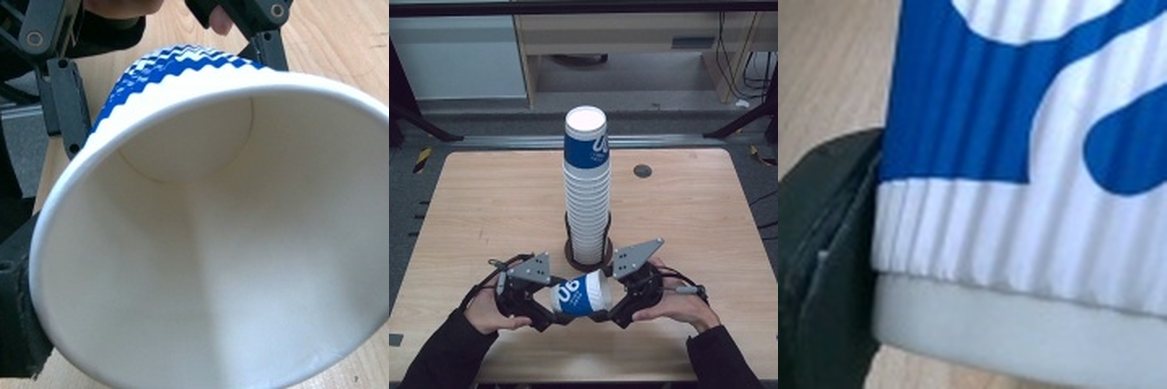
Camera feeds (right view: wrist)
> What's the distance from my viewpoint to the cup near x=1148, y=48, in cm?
approx. 6.0 centimeters
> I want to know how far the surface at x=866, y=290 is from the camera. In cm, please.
approx. 8.6 centimeters
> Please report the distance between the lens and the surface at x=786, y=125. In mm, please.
approx. 210 millimeters
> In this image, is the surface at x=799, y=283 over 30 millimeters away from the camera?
yep
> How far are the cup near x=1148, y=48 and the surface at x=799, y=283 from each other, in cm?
approx. 3.8 centimeters
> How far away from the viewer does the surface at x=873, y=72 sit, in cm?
approx. 21.9 centimeters
